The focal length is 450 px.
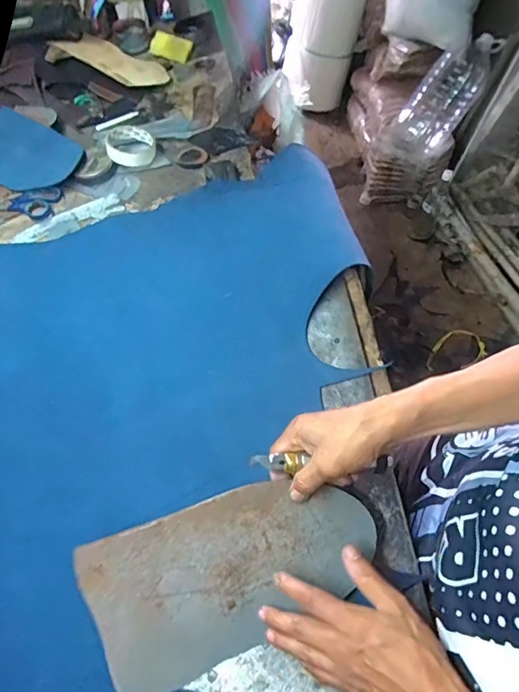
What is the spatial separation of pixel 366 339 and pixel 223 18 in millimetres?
850

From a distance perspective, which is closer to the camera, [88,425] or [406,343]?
[88,425]

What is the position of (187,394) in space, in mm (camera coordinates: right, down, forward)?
(-90, 61, 567)

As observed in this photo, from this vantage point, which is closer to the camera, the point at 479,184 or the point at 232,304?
the point at 232,304

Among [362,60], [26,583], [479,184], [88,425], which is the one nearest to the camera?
[26,583]

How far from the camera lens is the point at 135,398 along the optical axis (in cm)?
57.1

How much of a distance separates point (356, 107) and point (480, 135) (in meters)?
0.603

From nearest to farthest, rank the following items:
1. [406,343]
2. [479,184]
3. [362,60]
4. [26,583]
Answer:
[26,583] < [406,343] < [479,184] < [362,60]

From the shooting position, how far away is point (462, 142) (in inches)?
67.83

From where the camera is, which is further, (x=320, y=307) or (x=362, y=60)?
(x=362, y=60)

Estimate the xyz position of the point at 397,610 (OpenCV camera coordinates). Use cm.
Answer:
(11.3, 21.6, 36.8)

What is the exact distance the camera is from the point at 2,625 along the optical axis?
472mm

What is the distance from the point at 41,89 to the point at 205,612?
3.281 feet

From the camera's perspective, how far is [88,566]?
0.431 metres

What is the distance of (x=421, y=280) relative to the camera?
1.695 metres

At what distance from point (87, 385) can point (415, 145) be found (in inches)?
62.25

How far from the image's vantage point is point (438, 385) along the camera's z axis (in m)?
0.385

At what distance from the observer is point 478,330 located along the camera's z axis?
159.6 cm

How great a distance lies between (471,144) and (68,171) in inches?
60.53

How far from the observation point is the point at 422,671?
0.338 metres

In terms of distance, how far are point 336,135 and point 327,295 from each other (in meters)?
1.751

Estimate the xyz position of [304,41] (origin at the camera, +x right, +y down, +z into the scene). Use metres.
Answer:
(0.193, -1.297, 1.917)

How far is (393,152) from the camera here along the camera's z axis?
168.9 centimetres
